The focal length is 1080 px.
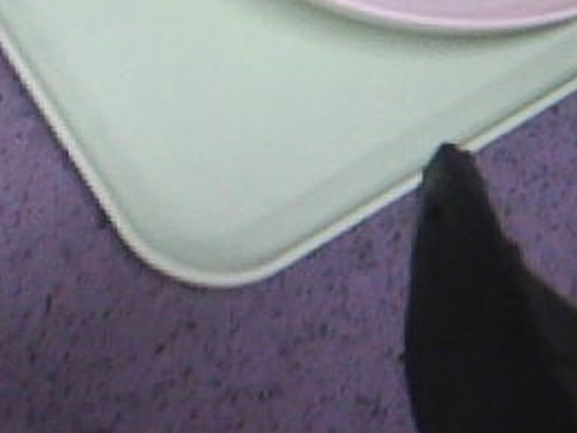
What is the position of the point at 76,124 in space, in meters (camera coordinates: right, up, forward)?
(-0.066, 0.028, 0.332)

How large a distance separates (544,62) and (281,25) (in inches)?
3.53

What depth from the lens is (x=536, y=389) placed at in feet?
0.300

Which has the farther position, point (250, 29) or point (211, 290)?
point (250, 29)

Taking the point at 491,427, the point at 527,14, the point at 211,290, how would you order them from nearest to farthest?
the point at 491,427 < the point at 211,290 < the point at 527,14

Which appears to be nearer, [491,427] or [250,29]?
[491,427]

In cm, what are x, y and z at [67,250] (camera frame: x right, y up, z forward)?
(-6.5, -1.0, 32.3)

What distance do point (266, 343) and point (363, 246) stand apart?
43 millimetres

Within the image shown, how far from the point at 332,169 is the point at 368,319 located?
0.155 ft

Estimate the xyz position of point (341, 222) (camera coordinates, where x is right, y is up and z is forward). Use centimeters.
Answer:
(1.6, -0.1, 32.6)

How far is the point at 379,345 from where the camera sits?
330mm

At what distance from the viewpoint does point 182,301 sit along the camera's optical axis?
0.324m

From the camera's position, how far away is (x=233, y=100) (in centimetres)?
34.6

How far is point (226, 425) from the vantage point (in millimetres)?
315

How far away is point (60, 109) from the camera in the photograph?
332mm

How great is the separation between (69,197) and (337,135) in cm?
8.7

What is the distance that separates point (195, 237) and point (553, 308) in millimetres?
239

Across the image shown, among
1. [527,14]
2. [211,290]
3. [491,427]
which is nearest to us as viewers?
[491,427]

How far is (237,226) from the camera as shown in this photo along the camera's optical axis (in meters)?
0.332

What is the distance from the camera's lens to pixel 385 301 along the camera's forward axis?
33.5 centimetres

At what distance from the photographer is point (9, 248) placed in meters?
0.320

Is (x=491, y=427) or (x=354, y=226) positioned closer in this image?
(x=491, y=427)

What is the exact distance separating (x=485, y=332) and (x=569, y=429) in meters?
0.018
